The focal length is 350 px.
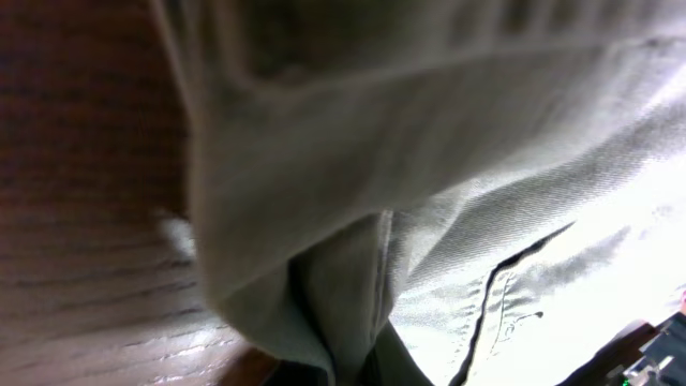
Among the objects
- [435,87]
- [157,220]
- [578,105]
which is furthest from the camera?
[578,105]

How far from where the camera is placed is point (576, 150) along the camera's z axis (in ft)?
0.426

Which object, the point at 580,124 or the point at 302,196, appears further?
the point at 580,124

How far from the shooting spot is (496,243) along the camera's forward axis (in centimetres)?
12.7

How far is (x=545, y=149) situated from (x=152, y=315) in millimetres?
126

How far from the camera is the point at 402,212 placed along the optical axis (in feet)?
0.329

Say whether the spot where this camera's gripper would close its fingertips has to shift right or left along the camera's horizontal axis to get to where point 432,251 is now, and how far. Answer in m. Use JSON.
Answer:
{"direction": "right", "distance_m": 0.030}

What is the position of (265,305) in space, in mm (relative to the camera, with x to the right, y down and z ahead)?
(-19, 26, 80)

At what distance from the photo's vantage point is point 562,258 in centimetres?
17.4

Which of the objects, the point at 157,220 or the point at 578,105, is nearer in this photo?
the point at 157,220

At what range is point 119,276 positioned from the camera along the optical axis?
0.204ft

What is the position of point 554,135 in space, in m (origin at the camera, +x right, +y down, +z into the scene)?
(0.072, -0.020, 0.119)

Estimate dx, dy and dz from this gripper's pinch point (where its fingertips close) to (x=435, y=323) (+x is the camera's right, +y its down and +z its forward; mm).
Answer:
(37, 18, 43)

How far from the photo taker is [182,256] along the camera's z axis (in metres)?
0.067

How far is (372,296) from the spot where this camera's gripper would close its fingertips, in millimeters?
12

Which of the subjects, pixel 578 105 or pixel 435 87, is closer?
pixel 435 87

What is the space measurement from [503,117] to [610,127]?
0.066 m

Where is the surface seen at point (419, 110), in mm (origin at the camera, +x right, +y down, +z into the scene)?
(18, -20, 84)

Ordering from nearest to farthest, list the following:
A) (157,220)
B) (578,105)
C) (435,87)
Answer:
(157,220) < (435,87) < (578,105)

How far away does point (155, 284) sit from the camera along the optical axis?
0.067 meters

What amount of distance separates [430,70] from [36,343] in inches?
3.70

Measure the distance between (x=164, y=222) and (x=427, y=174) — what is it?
66 mm

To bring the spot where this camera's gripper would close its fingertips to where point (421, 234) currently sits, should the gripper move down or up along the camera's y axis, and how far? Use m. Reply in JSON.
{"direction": "up", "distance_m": 0.021}

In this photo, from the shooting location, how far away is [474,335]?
0.544 ft

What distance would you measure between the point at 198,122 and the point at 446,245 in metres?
0.089

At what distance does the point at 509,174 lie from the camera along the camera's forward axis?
4.65 inches

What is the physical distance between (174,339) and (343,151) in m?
0.056
